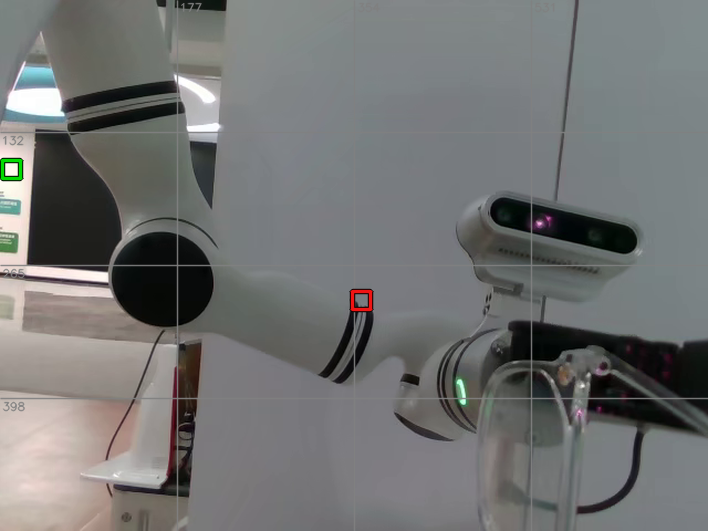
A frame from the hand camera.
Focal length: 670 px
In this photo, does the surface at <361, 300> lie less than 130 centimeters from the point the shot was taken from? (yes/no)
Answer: Yes
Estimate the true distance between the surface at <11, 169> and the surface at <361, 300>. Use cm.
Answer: 384.5
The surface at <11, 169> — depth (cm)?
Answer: 392.8
